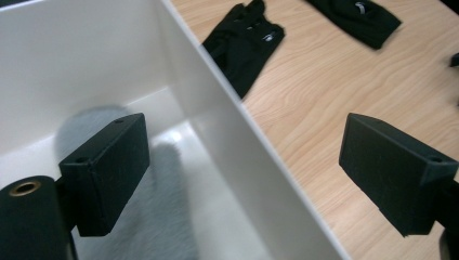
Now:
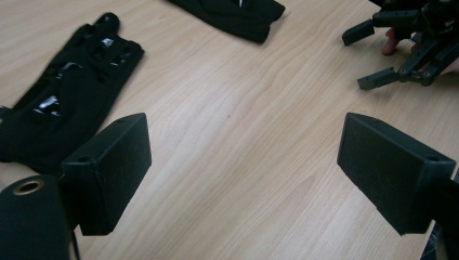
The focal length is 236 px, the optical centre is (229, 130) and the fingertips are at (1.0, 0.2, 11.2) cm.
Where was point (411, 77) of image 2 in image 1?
out of view
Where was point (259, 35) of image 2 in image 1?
[378, 41]
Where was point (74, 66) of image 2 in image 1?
[235, 34]
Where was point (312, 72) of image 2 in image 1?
[417, 82]
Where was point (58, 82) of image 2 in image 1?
[226, 44]
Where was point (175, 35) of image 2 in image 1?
[307, 27]
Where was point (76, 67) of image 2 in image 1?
[236, 35]
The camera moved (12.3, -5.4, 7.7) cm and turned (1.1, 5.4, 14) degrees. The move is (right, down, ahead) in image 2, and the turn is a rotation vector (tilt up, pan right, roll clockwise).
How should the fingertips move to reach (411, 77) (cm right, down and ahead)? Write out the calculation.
Match in image 1: out of view, so can't triangulate
Depth by eye ≈ 26.8 cm
Right of the camera ≈ 21.0 cm
Down from the camera ≈ -6.1 cm
From the fingertips = (right, down, depth) - fingertips = (21.0, -6.1, 26.8) - (1.0, 0.2, 11.2) = (20.0, -6.3, 15.6) cm
Would closing now pinch that exact spot? no
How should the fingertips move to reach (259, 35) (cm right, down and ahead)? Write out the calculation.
Match in image 1: (378, 41)
Lens distortion: small
Without the rotation = (378, 41) rotated by (-1.1, -5.4, -14) degrees = (324, 21)
Disparity in x = 324 - 259 = 65 px
Pixels from centre = 324 - 229 = 95 px
Depth = (focal length × move right - pixels from centre × move ahead) / disparity = (236 × 12.3 - 95 × 7.7) / 65 = (2902.8 - 731.5) / 65 = 2171.3 / 65 = 33.4 cm
Right of the camera = (x - centre x) × depth / focal length = (259 - 229) × 33.4 / 236 = 4.2 cm
Down from the camera = (y - centre y) × depth / focal length = (35 - 130) × 33.4 / 236 = -13.4 cm
From the fingertips = (right, down, depth) - fingertips = (4.2, -13.4, 33.4) - (1.0, 0.2, 11.2) = (3.2, -13.6, 22.2) cm
Would closing now pinch that exact spot? no
